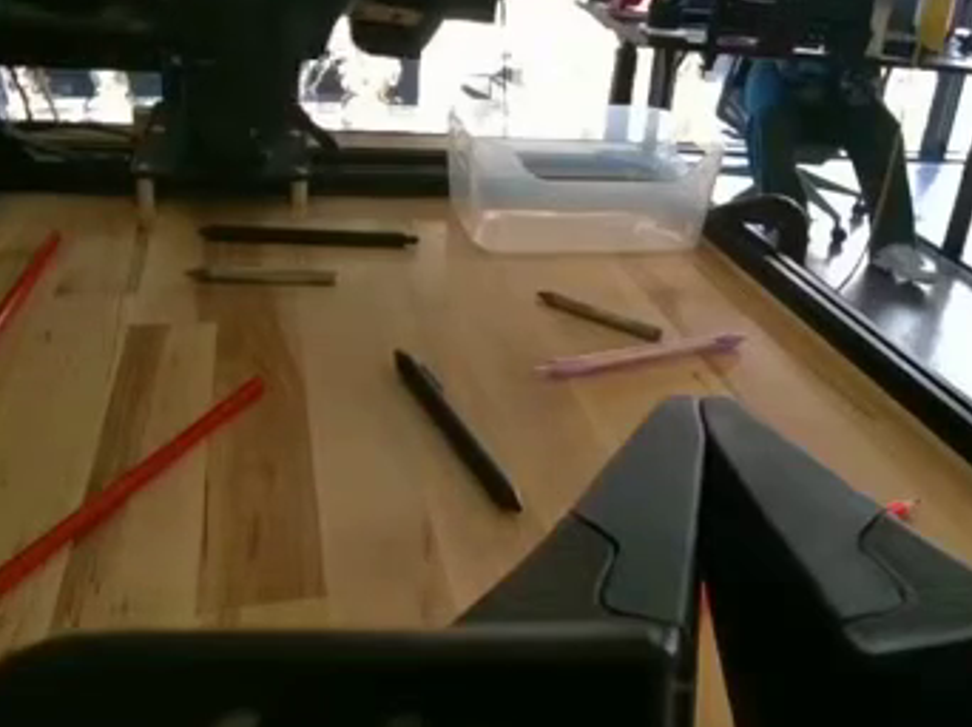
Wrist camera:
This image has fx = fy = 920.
Does the pink pencil @ x=581, y=364 appear on the left or right relative to the tool tip?
Answer: left
Is the target, the black pen @ x=416, y=376, left or right of where the fingers are?
Answer: left
In gripper-forward terms, how far away is the pink pencil @ x=581, y=364 from the tips (cm)? Just the number.
Answer: 37.1
Give the along-axis distance from the fingertip plane to the black pen @ x=416, y=376. Answer in cm. Just the number.
Answer: 33.2
